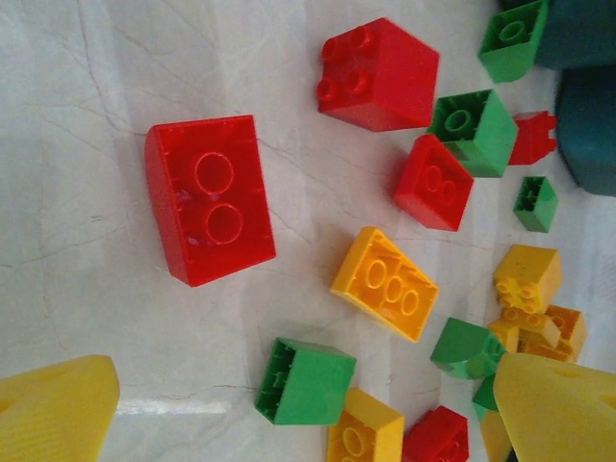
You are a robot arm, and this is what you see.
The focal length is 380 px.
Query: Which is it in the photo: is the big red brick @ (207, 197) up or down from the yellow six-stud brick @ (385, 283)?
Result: up
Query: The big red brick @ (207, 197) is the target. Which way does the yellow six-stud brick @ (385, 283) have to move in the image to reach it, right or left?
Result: left
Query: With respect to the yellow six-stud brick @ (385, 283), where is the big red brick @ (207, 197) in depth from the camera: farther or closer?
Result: closer
